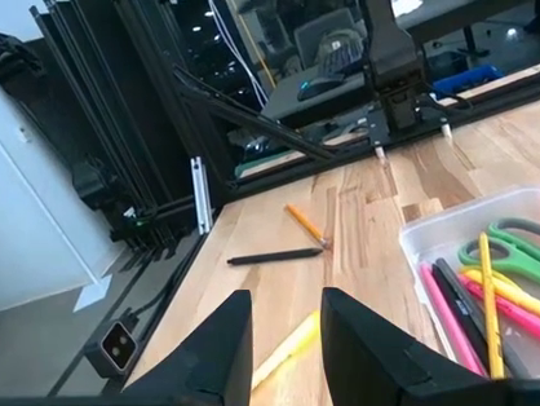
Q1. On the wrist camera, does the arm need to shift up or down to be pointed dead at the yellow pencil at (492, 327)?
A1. Down.

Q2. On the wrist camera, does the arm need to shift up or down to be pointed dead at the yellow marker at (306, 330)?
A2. Down.

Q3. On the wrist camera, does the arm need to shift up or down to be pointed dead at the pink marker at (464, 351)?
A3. Down.

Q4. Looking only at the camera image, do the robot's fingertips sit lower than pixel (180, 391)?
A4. No.

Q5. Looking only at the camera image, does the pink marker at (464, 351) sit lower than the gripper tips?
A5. Yes.

